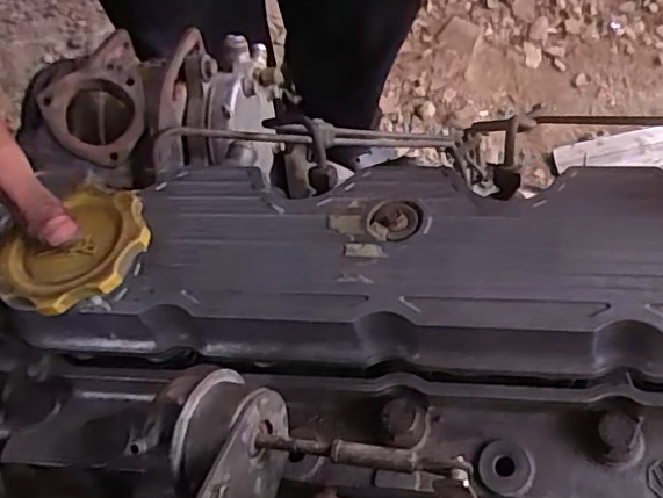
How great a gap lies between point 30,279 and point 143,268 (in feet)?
0.170

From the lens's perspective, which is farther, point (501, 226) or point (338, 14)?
point (338, 14)

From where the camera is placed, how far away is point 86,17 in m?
1.243

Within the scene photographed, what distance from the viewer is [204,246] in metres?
0.353

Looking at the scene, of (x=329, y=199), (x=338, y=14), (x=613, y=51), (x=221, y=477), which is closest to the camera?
(x=221, y=477)

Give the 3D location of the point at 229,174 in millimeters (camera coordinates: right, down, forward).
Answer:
(-58, -43, 387)

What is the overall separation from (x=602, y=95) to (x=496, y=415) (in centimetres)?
94.6

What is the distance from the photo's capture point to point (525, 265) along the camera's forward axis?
30.3 centimetres

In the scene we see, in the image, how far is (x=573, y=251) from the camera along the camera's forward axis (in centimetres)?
30.0

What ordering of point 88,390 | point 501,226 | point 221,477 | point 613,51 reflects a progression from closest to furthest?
point 221,477 < point 501,226 < point 88,390 < point 613,51

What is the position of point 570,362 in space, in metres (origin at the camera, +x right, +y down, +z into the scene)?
(0.112, 0.053, 0.298)

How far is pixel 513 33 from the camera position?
119.0 cm

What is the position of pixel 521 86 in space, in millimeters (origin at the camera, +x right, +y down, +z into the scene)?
(348, -298, 1157)

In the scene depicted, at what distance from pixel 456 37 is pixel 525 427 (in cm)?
99.3

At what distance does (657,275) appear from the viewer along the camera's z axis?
0.928 feet

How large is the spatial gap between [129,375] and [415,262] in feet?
0.627

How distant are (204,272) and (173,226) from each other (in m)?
0.038

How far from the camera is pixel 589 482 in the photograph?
0.321m

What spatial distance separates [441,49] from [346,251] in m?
0.962

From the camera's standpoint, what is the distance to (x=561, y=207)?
31.6 centimetres

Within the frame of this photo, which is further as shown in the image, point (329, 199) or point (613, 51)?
point (613, 51)

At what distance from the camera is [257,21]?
2.704 ft

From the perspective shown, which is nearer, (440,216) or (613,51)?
(440,216)
